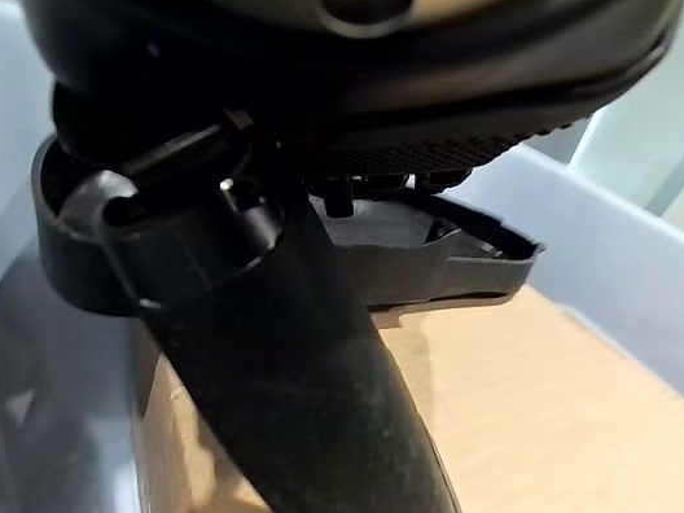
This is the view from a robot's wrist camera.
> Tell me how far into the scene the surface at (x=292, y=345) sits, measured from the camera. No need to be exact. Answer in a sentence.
In camera coordinates, the surface at (x=292, y=345) has a depth of 58 mm.
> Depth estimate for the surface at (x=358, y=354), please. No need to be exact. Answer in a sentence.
The surface at (x=358, y=354) has a depth from the camera of 66 mm.
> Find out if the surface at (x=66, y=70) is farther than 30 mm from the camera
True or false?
true
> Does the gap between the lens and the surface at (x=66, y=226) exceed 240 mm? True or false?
false
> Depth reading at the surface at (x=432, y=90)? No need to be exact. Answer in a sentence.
The depth of the surface at (x=432, y=90) is 52 mm.
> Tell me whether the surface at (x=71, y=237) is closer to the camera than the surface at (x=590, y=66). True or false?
false
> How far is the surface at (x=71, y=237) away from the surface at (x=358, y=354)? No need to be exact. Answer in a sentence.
As the crow flies, the surface at (x=71, y=237) to the surface at (x=358, y=354) is 90 mm.
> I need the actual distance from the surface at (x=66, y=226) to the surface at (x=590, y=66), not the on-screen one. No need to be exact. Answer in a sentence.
The straight-line distance between the surface at (x=66, y=226) and the surface at (x=590, y=66) is 126 mm.
